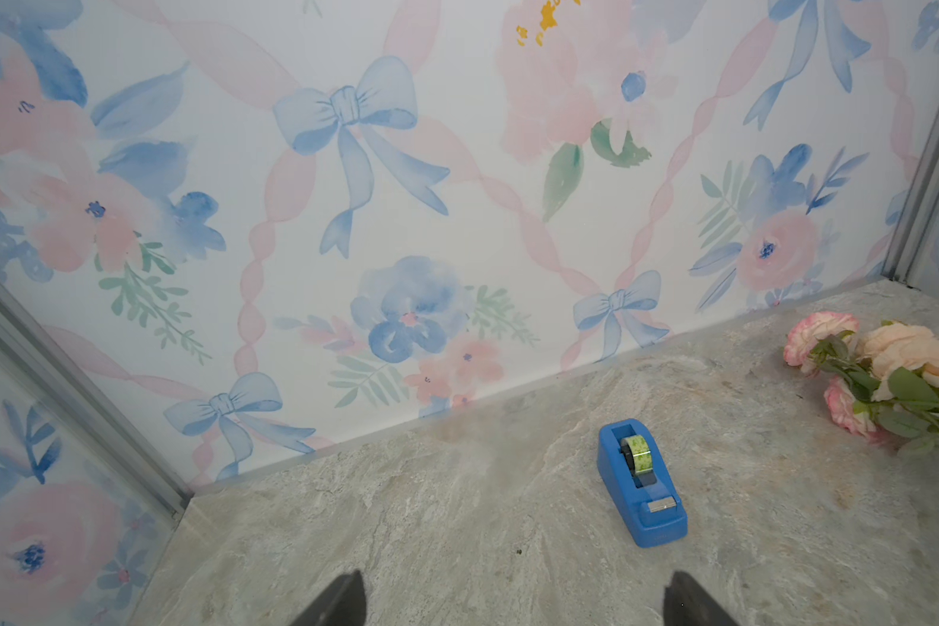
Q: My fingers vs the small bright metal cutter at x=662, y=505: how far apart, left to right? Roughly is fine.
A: Right 0.14 m
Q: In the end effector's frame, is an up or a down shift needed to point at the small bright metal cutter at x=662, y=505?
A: Down
